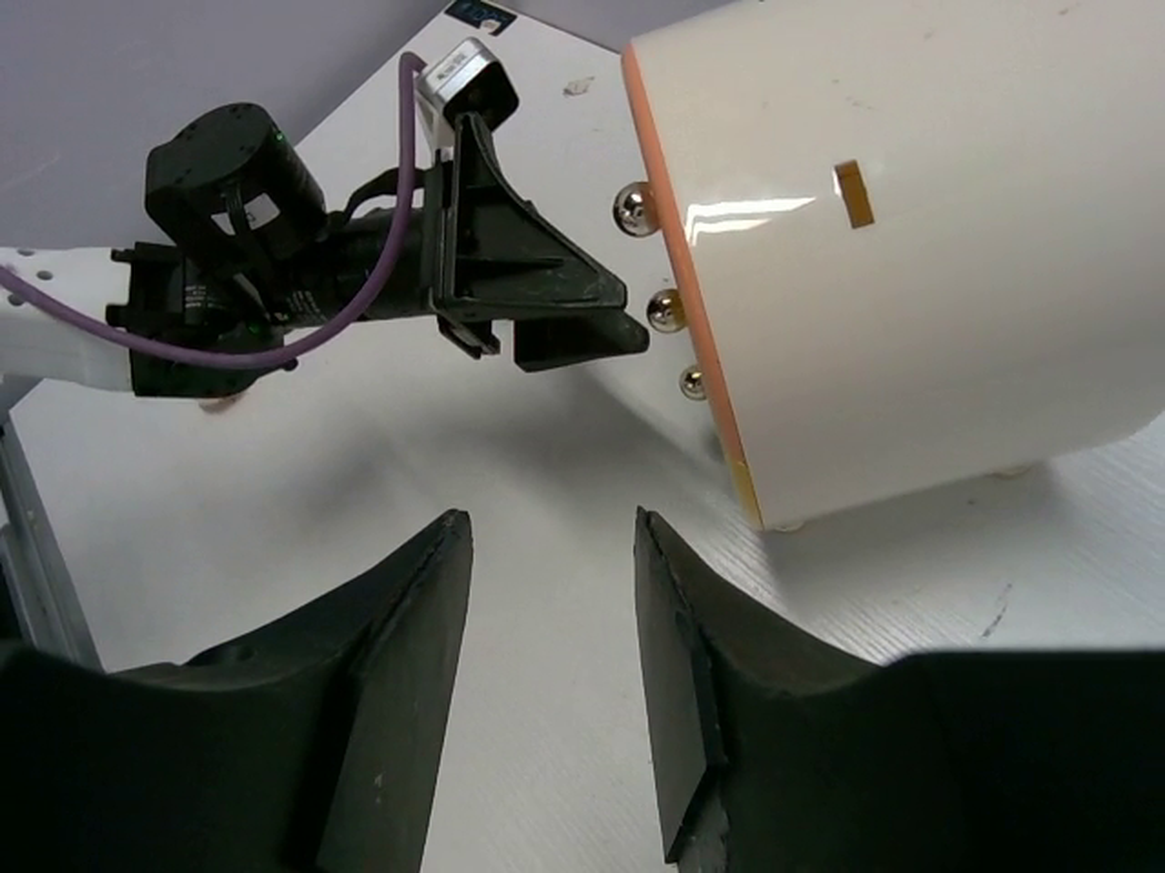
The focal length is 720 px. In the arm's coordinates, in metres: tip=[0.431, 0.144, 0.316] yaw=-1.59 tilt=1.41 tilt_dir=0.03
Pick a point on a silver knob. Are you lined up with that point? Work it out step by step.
Silver knob: at (632, 210)
Spot straight below the gripper: (738, 727)
Error right in the picture: about 0.002 m
Error up in the picture: about 0.174 m
Picture right, in the arm's axes = (cos(yaw), sin(yaw)) = (cos(-1.59), sin(-1.59)) = (-0.019, -1.000)
Picture up, in the arm's axes = (-sin(yaw), cos(yaw)) = (1.000, -0.019)
Move = error right * picture right + error up * picture up = 0.002 * (-0.019, -1.000) + 0.174 * (1.000, -0.019) = (0.174, -0.005) m
New position = tip + move = (0.431, 0.144) + (0.174, -0.005) = (0.605, 0.139) m
Distance to move = sqrt(0.174^2 + (-0.005)^2) = 0.174 m
Lined up (within 0.02 m)? 0.174 >= 0.02, so no
